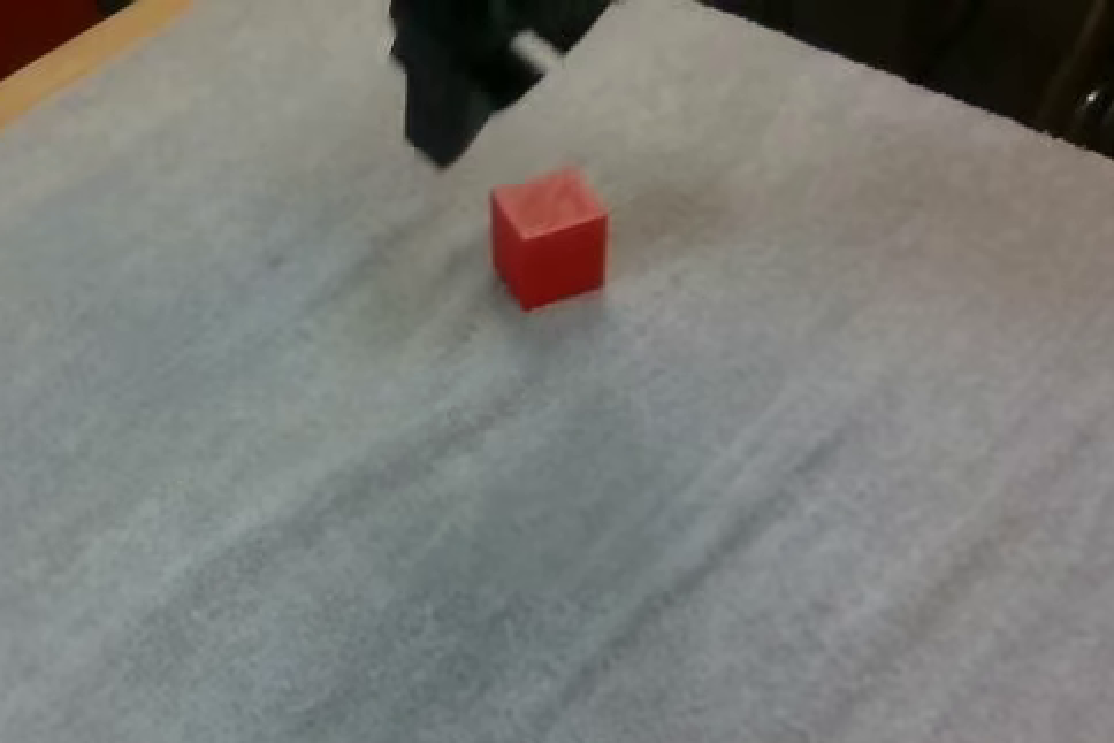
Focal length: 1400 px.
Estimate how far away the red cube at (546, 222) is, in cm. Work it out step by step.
Physical span ≈ 4.7 cm
Opposite edges: (534, 180), (567, 297)
Span in the image = √((567 − 534)² + (297 − 180)²) = 122 px
Depth = focal length × physical span ÷ span in the image = 1400 × 4.7 ÷ 122 = 53.9 cm
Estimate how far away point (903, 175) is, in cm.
58.2
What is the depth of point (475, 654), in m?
0.44
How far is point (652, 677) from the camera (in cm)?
43.3
